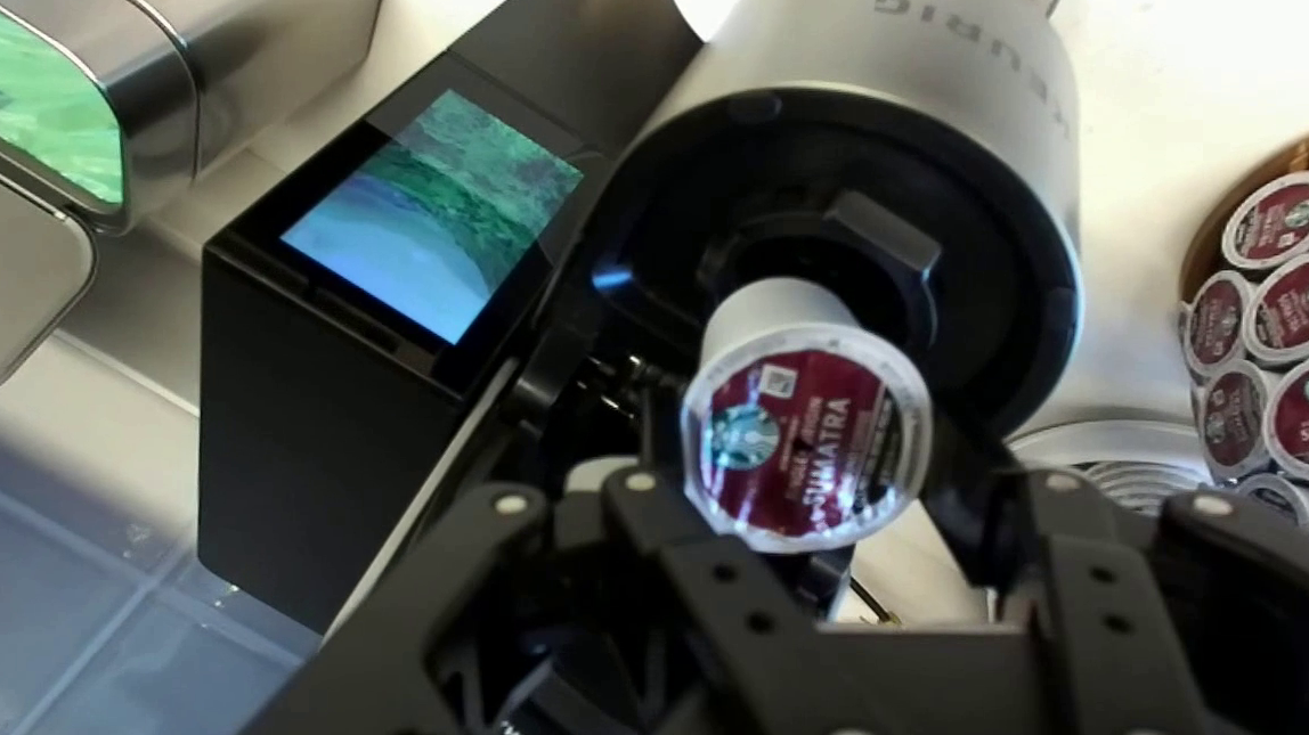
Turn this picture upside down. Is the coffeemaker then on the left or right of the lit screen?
Left.
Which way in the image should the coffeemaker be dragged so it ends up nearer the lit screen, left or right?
Left.
